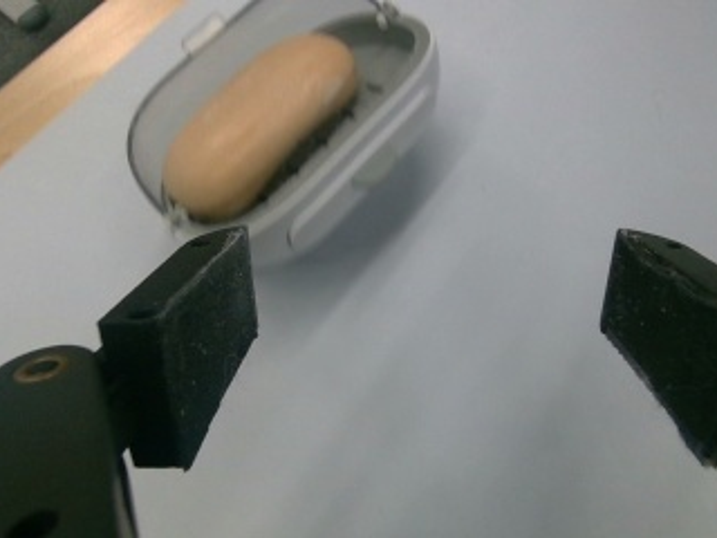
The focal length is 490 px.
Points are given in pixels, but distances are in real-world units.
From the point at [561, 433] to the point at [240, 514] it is 5.2in.
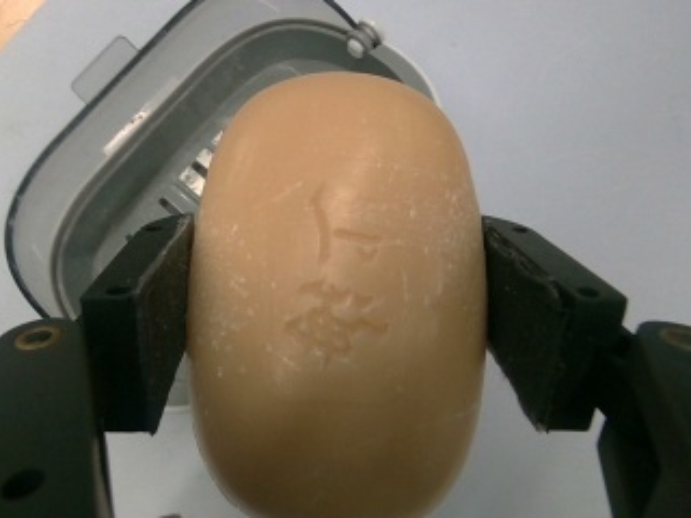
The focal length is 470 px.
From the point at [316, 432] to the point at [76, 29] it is 8.0in.
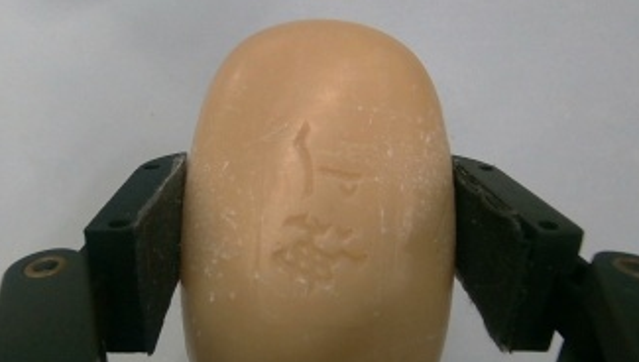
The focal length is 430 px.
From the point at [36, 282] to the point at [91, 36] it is 6.4in.
